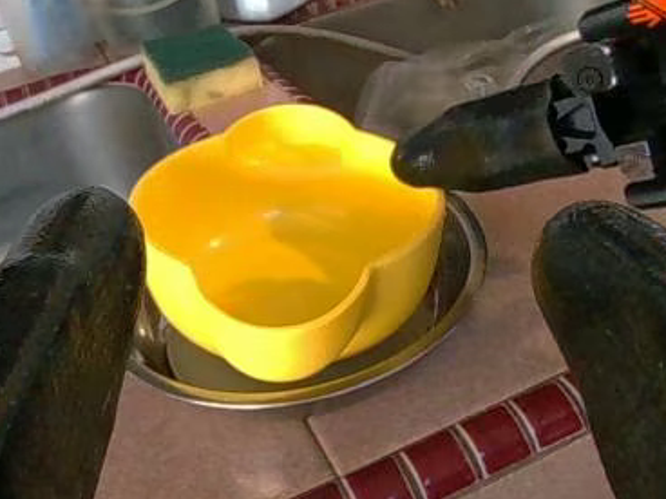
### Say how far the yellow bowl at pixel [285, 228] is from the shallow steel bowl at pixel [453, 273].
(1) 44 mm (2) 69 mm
2

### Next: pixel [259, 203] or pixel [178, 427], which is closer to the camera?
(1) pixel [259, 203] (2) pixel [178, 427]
2

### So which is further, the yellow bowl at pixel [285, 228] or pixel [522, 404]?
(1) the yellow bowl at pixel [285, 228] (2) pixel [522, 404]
1

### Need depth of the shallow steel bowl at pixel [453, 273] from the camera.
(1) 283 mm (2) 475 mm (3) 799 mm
1

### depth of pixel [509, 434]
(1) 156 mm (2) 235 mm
2

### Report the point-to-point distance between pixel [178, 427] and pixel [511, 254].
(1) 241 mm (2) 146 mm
2

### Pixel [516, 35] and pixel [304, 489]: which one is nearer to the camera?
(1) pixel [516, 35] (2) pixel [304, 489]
2

